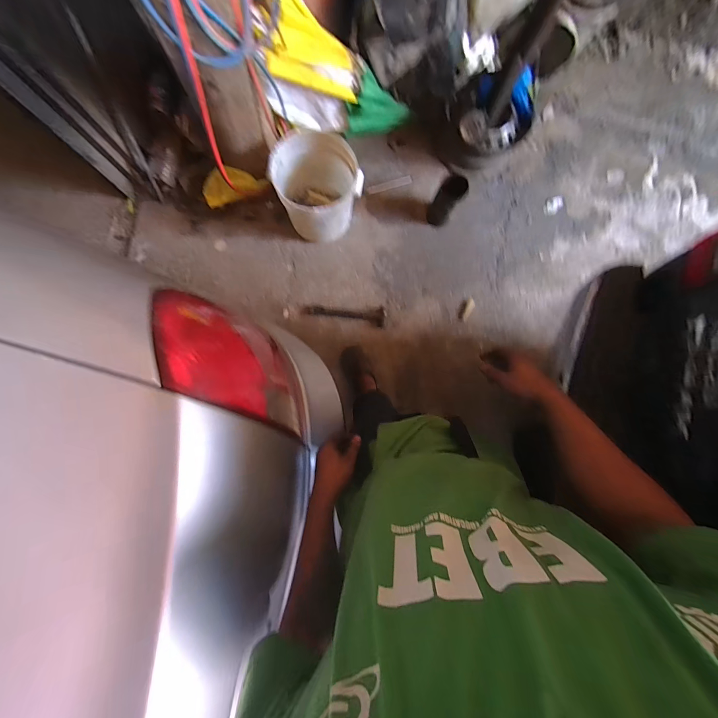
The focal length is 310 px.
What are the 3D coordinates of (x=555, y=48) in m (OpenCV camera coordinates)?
(0.844, -1.329, 1.337)

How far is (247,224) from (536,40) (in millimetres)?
1256

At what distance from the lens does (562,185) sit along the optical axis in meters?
1.52

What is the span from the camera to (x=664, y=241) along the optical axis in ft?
4.99

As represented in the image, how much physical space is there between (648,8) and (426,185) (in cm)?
142.3

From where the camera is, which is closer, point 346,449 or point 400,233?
point 346,449

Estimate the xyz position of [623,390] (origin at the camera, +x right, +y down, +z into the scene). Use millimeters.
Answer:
(544, 64, 641)

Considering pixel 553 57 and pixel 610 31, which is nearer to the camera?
pixel 553 57

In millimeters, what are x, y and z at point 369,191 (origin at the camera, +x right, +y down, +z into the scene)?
(49, -804, 1499)

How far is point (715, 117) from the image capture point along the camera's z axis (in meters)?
1.65

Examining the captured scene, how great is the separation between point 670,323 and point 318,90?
54.96 inches

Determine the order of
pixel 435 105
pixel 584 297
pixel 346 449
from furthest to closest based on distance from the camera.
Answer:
pixel 435 105 → pixel 584 297 → pixel 346 449

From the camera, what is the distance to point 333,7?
1.10 m

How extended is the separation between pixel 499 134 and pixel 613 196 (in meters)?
0.69

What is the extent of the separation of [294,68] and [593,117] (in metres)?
1.50

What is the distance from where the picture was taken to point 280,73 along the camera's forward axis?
114.9 cm

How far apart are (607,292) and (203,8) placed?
1.16 meters

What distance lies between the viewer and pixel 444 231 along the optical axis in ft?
4.65

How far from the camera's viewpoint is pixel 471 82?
1322mm

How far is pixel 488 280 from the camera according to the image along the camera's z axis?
144.1 centimetres

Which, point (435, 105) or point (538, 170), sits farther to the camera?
point (538, 170)

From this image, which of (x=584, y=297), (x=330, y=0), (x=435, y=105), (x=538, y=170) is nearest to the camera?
(x=584, y=297)

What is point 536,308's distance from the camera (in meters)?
1.46
